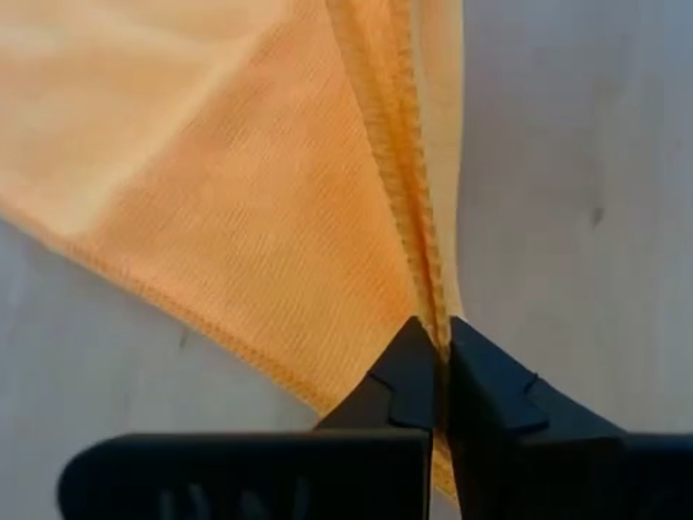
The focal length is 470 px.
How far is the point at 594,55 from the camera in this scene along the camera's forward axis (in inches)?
6.00

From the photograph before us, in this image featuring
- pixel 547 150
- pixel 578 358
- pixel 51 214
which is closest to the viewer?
pixel 578 358

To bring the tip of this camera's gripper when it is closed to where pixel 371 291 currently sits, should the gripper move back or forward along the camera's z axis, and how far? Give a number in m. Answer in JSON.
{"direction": "forward", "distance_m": 0.033}

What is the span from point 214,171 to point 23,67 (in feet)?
0.336

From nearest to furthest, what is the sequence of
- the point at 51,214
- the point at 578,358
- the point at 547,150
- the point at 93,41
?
the point at 578,358 → the point at 547,150 → the point at 51,214 → the point at 93,41

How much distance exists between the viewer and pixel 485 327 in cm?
13.1

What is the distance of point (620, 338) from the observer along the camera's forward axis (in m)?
0.123

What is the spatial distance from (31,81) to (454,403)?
8.16 inches

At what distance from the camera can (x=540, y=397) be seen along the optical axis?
6.4 centimetres

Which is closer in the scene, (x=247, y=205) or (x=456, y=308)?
(x=456, y=308)

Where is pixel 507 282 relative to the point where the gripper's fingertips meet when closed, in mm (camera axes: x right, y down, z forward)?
(27, -14, 26)

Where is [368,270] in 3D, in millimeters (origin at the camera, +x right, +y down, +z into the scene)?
(7, 3, 143)

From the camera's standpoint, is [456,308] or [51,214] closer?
[456,308]

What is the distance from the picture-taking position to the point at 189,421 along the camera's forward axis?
0.140m

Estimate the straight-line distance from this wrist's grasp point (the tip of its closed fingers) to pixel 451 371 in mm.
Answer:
22

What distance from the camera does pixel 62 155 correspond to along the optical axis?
0.597ft

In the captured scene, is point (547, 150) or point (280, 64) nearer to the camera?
point (547, 150)

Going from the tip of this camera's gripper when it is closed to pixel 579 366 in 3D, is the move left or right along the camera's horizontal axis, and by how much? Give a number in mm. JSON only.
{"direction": "right", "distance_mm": 44}

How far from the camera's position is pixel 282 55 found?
177 millimetres

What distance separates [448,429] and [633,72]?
13.5cm

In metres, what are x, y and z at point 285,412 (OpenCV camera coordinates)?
(-0.017, 0.043, 0.134)

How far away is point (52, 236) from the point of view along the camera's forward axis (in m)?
0.168

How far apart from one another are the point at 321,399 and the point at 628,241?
3.97 inches

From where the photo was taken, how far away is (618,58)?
0.493 feet

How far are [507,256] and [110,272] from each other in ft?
0.416

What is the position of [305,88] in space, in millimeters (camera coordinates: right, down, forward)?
(-14, -62, 171)

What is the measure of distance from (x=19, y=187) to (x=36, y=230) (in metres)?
0.022
